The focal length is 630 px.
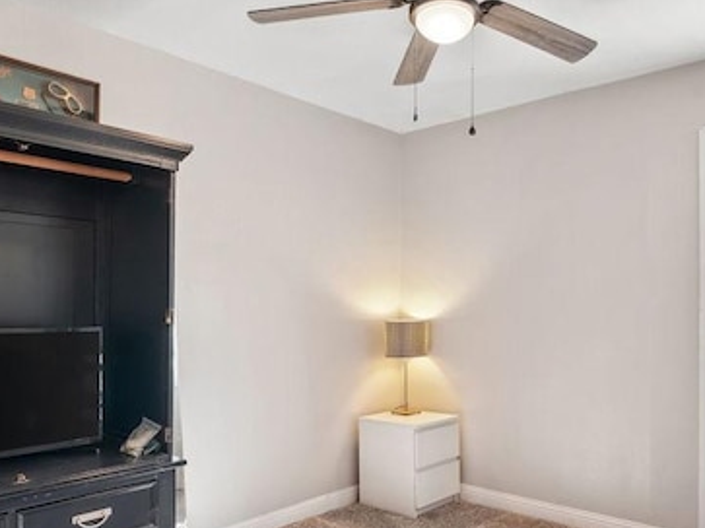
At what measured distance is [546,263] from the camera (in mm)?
3678

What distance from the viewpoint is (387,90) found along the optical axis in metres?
3.73

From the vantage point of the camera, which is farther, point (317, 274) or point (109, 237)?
point (317, 274)

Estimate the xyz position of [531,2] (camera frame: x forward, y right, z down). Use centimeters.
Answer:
(262, 75, -108)

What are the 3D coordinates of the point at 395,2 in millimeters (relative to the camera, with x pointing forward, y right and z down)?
(2142, 152, -854)

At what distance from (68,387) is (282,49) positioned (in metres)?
1.81

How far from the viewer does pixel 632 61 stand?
3121 mm

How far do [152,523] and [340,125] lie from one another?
8.56 feet

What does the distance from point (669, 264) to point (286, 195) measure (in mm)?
2187

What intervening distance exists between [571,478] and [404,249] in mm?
1914

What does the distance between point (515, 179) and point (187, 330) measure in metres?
2.10

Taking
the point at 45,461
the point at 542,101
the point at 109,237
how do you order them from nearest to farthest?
the point at 45,461 < the point at 109,237 < the point at 542,101

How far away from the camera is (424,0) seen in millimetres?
2090

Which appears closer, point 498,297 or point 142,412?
point 142,412

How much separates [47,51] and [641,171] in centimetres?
288

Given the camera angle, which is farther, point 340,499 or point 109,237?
point 340,499

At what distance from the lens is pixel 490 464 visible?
12.8 feet

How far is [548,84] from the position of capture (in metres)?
3.50

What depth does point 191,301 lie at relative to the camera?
11.1ft

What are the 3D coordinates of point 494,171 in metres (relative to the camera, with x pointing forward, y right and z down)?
(3.99, 0.91, -0.58)

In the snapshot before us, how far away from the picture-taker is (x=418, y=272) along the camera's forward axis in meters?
4.40

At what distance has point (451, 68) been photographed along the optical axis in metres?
3.36

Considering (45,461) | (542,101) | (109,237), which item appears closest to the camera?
(45,461)
